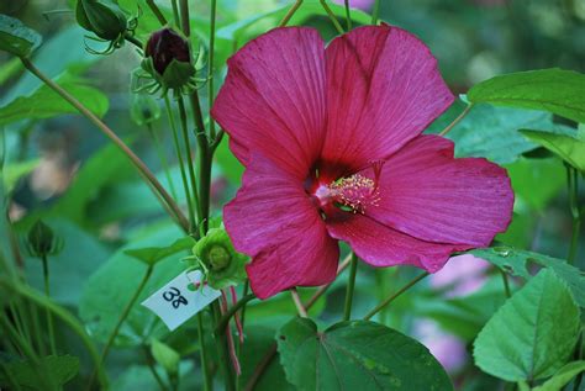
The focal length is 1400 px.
From this vantage point, how far off is the green stem at [115, 141] in cm? Tell me briefly.
Answer: 70.0 cm, roughly.
What's the camera's distance to the hibiscus petal at [277, 98] in cm? Answer in a sentence.
Answer: I'd say 66.0 cm.
How far apart are the pink hibiscus flower at [348, 159] and the green stem at [115, 141] in real space, point to point in cm? Tell me briefly.
Answer: 11.8 cm
For this image, determine the depth of the pink hibiscus flower at [348, 159]. (in cm) Answer in a sentence.
Answer: The pink hibiscus flower at [348, 159] sits about 71.0 cm away.
From where this photo was taken, how far away is the white plastic tag in cm? Answer in a sentence.
Answer: Its depth is about 65.9 cm.
